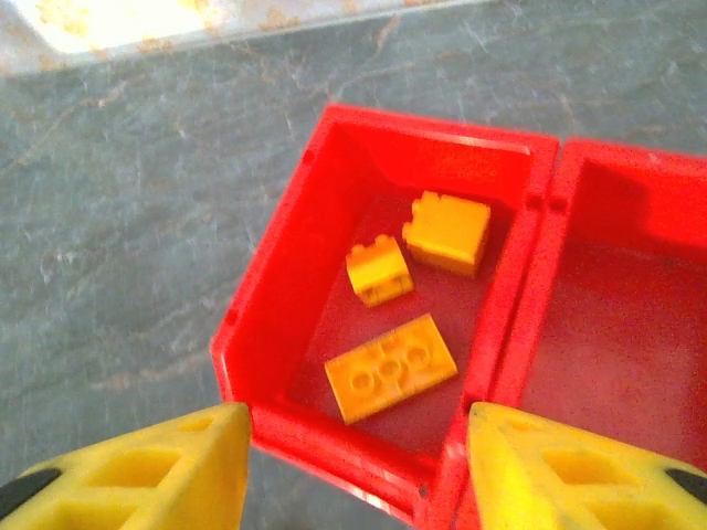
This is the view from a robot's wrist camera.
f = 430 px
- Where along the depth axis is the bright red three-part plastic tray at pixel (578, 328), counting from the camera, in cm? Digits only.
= 22.9
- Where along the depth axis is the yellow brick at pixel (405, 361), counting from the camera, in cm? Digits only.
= 22.5
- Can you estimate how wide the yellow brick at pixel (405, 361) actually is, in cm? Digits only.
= 3.4
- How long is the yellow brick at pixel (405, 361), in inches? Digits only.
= 2.5
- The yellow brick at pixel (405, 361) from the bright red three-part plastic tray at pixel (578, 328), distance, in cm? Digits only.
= 9.4
